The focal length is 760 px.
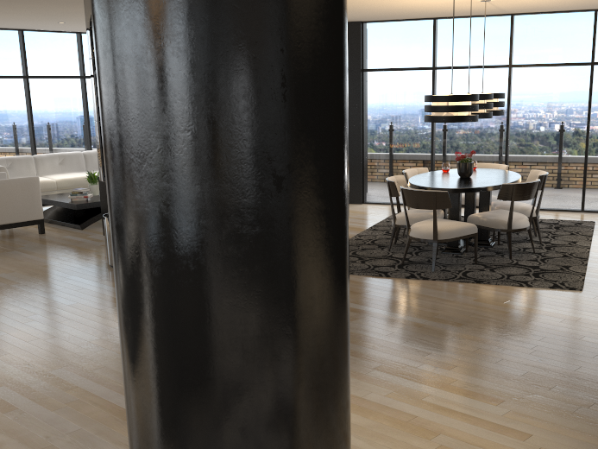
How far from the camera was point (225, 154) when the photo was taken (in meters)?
2.55

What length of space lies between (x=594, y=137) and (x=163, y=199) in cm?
930

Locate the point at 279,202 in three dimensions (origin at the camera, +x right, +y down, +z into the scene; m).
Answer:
(-0.07, -0.07, 2.61)

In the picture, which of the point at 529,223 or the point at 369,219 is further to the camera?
the point at 369,219

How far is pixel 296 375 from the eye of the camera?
273 centimetres

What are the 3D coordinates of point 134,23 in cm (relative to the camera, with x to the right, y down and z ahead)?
(-53, -64, 254)

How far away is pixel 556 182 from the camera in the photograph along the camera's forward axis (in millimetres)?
10924

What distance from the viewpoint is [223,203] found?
258 centimetres

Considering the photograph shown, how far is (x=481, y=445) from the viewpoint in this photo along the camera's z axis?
3707 mm

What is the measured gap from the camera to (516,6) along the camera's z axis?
9.87 m

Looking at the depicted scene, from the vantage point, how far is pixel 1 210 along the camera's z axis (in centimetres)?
961

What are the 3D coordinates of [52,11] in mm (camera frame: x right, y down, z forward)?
(-3022, -2592, 9691)

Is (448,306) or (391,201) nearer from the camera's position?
(448,306)

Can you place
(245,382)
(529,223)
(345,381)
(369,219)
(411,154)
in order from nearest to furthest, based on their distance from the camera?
(245,382) < (345,381) < (529,223) < (369,219) < (411,154)

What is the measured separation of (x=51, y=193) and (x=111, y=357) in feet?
23.3

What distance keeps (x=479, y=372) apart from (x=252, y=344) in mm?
2471

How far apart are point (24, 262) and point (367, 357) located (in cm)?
478

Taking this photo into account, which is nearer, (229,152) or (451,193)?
(229,152)

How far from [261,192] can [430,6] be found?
7.80 metres

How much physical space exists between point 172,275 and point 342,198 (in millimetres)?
665

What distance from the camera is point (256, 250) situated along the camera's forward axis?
262 centimetres

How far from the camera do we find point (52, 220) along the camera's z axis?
35.3ft

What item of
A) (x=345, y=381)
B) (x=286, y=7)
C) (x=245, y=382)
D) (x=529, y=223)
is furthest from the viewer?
(x=529, y=223)
